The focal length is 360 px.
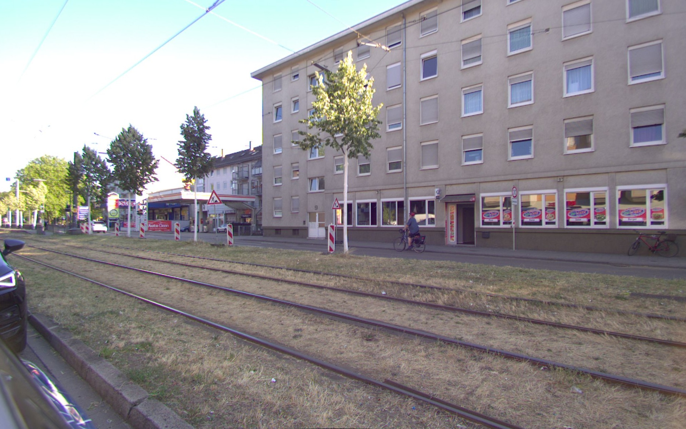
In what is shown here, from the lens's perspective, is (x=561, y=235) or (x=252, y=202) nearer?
(x=561, y=235)

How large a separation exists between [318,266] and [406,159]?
44.8 feet

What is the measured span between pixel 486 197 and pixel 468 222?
14.0 ft

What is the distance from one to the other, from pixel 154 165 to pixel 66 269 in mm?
18267

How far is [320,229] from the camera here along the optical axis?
27.8m

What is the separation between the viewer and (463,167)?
66.8 ft

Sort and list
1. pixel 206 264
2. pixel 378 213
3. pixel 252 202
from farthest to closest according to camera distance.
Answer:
1. pixel 252 202
2. pixel 378 213
3. pixel 206 264

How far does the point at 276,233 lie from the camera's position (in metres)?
31.2

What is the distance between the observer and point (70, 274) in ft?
32.1

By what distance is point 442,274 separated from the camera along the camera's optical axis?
8906 mm

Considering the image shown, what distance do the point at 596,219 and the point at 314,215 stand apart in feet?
62.3

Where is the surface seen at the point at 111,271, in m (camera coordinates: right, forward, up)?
(-6.66, 10.49, -1.67)

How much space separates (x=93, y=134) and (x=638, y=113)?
82.9ft

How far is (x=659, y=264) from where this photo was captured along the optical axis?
41.5 feet

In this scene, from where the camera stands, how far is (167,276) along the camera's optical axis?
9.18 m

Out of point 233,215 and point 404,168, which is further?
point 233,215

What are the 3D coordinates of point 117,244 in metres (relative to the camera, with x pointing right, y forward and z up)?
(-14.06, 22.74, -1.96)

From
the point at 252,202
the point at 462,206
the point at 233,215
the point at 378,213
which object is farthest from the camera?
the point at 233,215

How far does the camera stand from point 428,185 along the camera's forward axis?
21675mm

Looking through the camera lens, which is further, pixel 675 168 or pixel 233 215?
pixel 233 215

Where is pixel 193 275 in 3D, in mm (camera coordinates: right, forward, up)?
(-3998, 9866, -1660)

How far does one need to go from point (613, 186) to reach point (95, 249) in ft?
87.0

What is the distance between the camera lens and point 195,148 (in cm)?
2007
